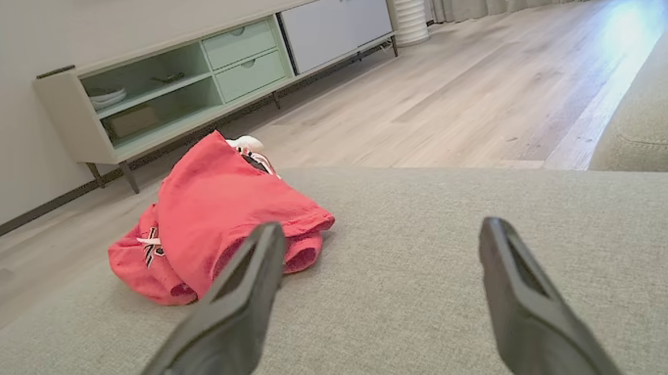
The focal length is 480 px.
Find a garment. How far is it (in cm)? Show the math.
Position in the image: (214, 217)
Edges: (161, 305), (279, 176)
Size in pixels = sqrt((279 - 161)^2 + (305 - 176)^2) = 175 px
Physical size: about 14.4 cm
Depth = focal length * physical size / size in pixels = 480 * 14.4 / 175 = 39.5 cm
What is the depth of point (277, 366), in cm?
28.1
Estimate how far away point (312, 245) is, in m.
0.363
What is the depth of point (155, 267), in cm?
37.3
